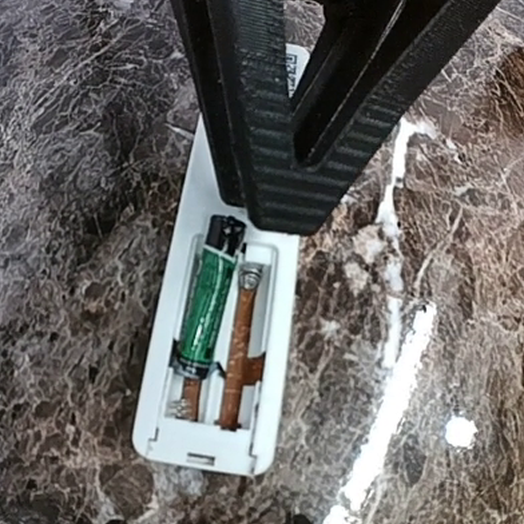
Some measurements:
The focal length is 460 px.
- the green battery at pixel (x=218, y=255) long side: 4.2 centimetres
